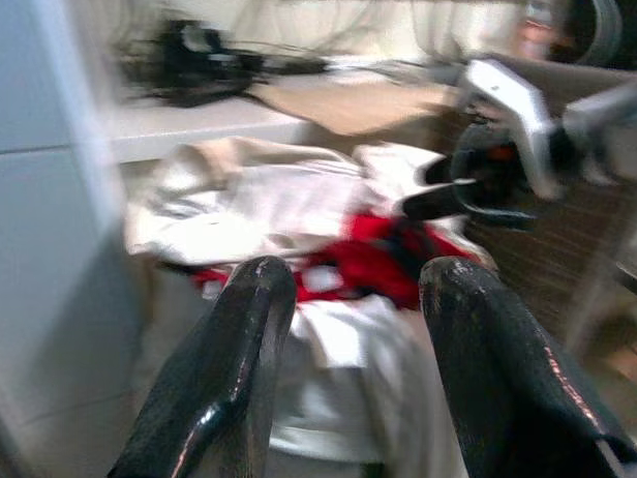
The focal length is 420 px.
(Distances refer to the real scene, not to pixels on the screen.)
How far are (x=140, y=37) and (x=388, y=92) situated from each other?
0.546m

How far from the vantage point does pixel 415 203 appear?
39.2cm

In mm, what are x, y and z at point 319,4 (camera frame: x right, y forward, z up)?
(1, 1075, 606)

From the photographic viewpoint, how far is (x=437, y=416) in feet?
1.160

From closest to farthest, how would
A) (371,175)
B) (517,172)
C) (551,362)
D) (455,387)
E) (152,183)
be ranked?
(551,362), (455,387), (517,172), (152,183), (371,175)

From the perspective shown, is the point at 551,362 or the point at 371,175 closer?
the point at 551,362

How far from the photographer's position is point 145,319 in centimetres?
43.0

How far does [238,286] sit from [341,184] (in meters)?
0.428

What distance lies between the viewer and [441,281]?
0.093m

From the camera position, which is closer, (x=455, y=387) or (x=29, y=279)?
(x=455, y=387)

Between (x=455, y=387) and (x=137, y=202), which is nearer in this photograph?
(x=455, y=387)

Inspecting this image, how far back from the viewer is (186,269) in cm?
37.0

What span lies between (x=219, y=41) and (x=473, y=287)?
39.76 inches

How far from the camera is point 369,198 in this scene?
1.643ft

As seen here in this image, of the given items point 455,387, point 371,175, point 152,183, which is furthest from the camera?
point 371,175

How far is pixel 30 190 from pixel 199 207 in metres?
0.138

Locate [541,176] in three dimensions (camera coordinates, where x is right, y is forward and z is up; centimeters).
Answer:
(16.6, 30.9, 4.7)

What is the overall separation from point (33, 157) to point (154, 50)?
2.080 feet

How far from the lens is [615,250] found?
0.456 meters

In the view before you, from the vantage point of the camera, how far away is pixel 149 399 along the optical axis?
0.061 metres

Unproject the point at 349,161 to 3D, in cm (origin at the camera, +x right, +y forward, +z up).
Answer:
(3.9, 54.1, 9.9)

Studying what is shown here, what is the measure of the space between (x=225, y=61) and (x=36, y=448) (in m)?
0.760

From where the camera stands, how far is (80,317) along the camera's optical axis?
42.3 cm
